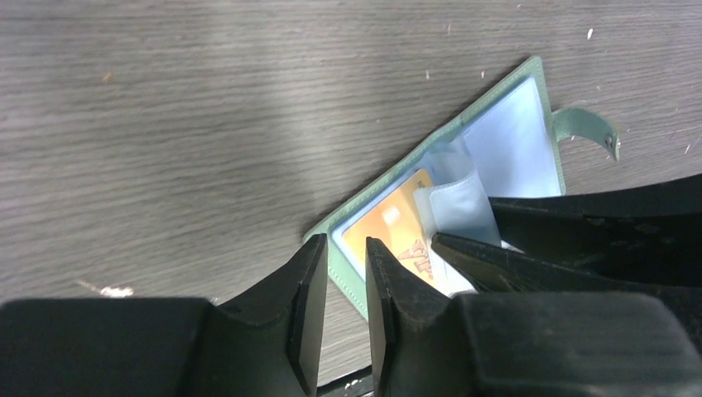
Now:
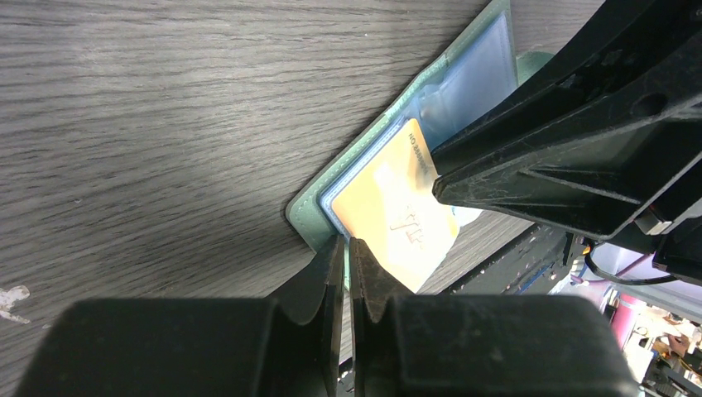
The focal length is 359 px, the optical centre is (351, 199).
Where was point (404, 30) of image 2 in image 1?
[420, 95]
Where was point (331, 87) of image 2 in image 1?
[347, 144]
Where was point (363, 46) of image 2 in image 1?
[378, 112]
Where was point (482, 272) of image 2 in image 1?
hidden
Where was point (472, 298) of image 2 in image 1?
on the gripper
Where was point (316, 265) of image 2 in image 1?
on the gripper
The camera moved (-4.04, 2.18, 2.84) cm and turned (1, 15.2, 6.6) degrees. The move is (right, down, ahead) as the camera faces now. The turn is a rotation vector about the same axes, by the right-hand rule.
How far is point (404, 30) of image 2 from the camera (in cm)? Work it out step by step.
Match in image 1: (420, 95)
Lens distortion: small
With the camera's turn undone = (420, 95) rotated by (-1, -15.2, -6.6) degrees = (312, 101)
Shift in x = 312 - 404 = -92 px
Pixels from centre = 312 - 351 = -39 px
Depth = (focal length * move right - pixels from centre * move ahead) / shift = (359 * (-4.04) - (-39) * 2.84) / (-92) = (-1450.36 - (-110.76)) / (-92) = -1339.6 / (-92) = 14.6 cm
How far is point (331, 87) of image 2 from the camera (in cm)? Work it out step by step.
Match in image 1: (347, 144)
Lens distortion: small
With the camera's turn undone = (347, 144) rotated by (-1, -15.2, -6.6) degrees = (243, 155)
Shift in x = 243 - 331 = -88 px
Pixels from centre = 243 - 351 = -108 px
Depth = (focal length * move right - pixels from centre * move ahead) / shift = (359 * (-4.04) - (-108) * 2.84) / (-88) = (-1450.36 - (-306.72)) / (-88) = -1143.64 / (-88) = 13.0 cm
